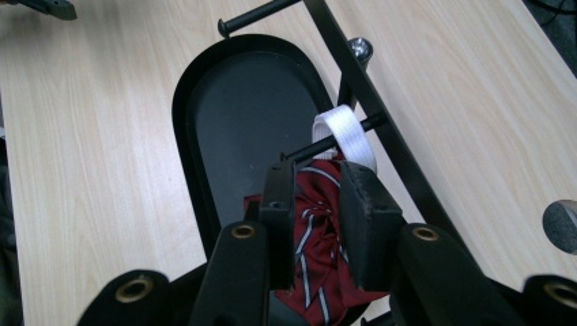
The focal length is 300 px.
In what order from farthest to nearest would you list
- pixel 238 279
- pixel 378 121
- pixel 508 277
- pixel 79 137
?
pixel 79 137, pixel 508 277, pixel 378 121, pixel 238 279

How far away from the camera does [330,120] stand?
111mm

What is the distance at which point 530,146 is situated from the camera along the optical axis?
290 mm

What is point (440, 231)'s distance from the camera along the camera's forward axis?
0.223 ft

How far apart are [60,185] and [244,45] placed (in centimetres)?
25.2

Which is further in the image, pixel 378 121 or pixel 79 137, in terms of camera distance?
pixel 79 137

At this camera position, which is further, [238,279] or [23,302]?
[23,302]

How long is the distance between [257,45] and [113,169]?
207 mm

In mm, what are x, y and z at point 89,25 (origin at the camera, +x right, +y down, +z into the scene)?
(-251, -174, 371)

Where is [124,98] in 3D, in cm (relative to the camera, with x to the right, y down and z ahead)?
(-18.9, -7.4, 34.0)

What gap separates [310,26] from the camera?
34.3cm

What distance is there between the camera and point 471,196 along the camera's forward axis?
0.928 feet

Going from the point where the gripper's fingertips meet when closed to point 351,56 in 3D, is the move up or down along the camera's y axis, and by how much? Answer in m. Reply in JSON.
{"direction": "up", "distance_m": 0.046}

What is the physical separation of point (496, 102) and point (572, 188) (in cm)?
10.5

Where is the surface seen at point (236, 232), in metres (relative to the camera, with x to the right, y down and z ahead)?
(-0.012, 0.017, 0.070)

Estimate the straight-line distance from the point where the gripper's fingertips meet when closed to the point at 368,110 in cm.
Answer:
3.8

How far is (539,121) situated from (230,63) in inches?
12.94

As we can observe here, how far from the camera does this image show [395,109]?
311mm

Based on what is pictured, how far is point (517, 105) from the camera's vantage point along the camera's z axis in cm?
30.2

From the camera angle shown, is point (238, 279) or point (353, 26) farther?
point (353, 26)

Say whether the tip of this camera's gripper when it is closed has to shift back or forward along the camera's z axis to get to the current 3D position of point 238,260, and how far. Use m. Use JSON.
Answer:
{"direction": "back", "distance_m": 0.052}

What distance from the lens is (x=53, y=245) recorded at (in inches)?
11.94

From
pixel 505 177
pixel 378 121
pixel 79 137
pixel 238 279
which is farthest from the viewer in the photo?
pixel 79 137

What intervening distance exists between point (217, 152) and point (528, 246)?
1.017 ft

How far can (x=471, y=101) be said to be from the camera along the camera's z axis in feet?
1.006

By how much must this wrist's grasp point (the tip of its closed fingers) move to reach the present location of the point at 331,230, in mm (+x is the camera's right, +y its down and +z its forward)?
(29, 53, 149)

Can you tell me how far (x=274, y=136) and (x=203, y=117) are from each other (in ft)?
0.267
